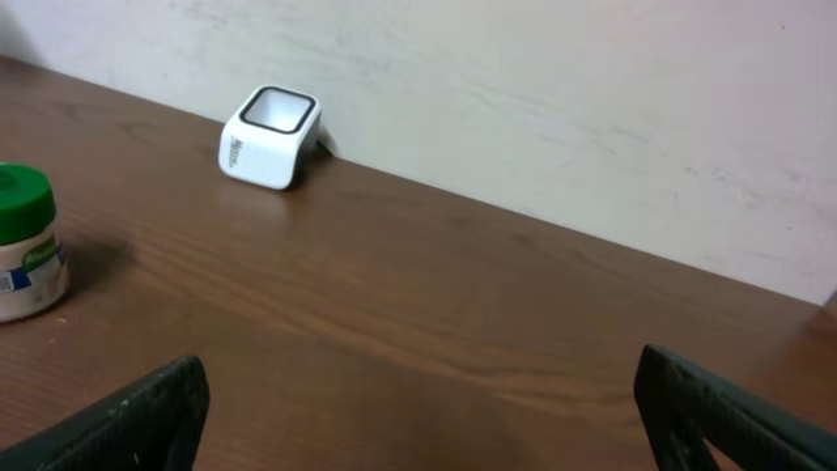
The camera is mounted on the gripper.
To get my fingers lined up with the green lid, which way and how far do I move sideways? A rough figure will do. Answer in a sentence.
Centering the tool tip on the green lid calls for a sideways translation of 0.23 m left.
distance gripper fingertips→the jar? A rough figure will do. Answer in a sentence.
The jar is located 0.28 m from the end effector's fingertips.
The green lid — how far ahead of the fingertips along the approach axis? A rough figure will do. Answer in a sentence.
Depth-wise, along the approach, the green lid lies in front of the fingers by 0.16 m.
